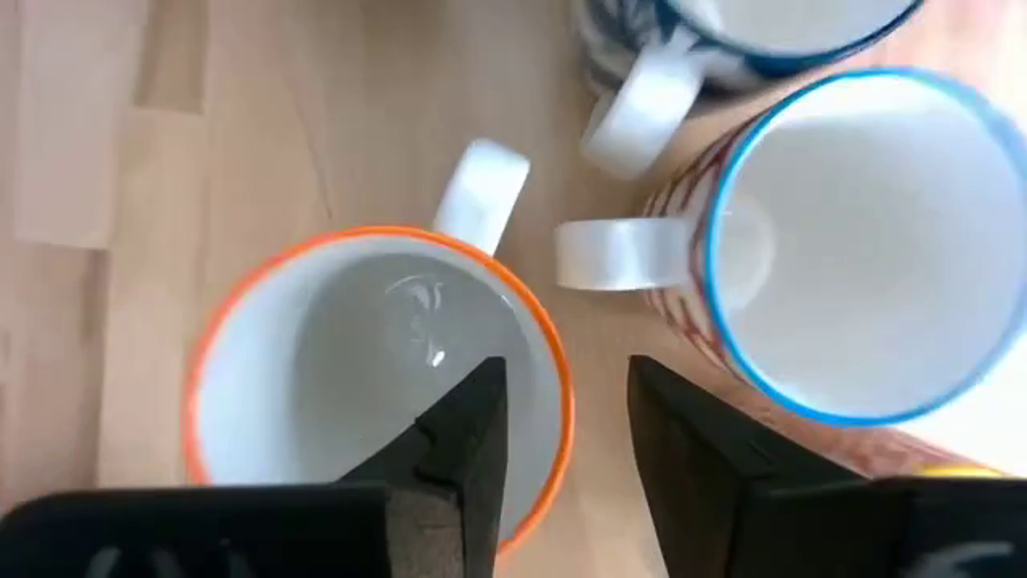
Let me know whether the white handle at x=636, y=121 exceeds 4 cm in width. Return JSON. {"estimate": false}
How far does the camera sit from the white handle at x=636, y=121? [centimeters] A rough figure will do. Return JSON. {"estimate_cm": 13}
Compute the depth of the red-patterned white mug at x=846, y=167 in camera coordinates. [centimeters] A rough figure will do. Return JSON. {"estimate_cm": 13}
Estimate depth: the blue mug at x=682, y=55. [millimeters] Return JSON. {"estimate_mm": 122}
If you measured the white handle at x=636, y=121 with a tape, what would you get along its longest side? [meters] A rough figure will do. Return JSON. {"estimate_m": 0.03}
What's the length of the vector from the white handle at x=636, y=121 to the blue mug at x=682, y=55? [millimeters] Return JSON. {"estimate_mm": 18}
